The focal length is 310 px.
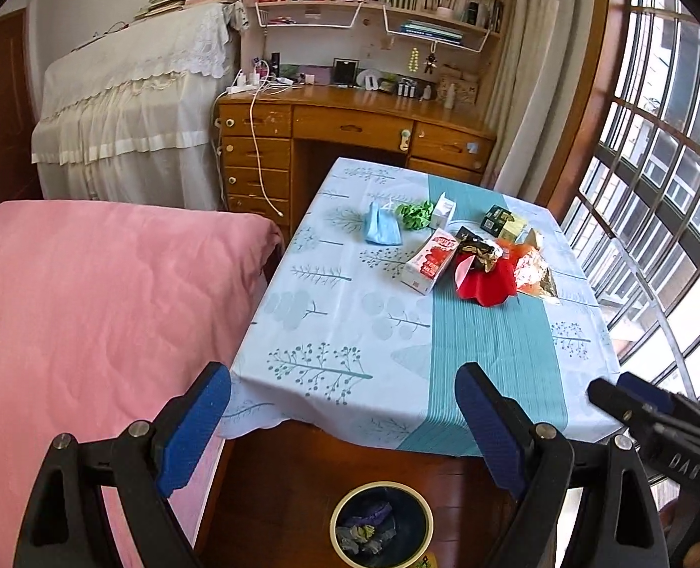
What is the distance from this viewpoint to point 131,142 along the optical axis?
1.077 meters

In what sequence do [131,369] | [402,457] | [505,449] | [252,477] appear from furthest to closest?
[402,457] → [252,477] → [131,369] → [505,449]

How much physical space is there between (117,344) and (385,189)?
68.3cm

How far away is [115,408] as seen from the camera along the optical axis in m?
0.388

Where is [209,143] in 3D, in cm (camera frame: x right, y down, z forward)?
(-66.5, -67.3, 124.6)

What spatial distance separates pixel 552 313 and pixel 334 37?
1.577 metres

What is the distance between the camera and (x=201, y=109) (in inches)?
43.31

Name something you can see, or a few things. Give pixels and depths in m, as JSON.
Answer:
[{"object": "table", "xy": [340, 324], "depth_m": 0.416}, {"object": "dark bin", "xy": [381, 526], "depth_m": 0.696}, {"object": "gold foil bag", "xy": [532, 271], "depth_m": 0.525}, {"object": "wooden desk", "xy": [355, 130], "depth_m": 1.123}, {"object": "red wrapper", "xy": [485, 283], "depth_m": 0.494}, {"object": "pink bed", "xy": [81, 324], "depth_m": 0.478}]

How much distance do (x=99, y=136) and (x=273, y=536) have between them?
186.2cm

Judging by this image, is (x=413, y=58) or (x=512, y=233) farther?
(x=413, y=58)

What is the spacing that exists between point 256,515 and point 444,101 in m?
1.860

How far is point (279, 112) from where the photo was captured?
1.091 meters

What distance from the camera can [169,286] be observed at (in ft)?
1.922

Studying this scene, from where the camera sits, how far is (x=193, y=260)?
639 millimetres

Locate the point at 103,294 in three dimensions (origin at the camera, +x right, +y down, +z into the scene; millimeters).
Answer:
(-567, 25, 542)

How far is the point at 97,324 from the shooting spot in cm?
48.8

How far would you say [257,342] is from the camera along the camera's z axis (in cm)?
38.0

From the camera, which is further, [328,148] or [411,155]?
[328,148]
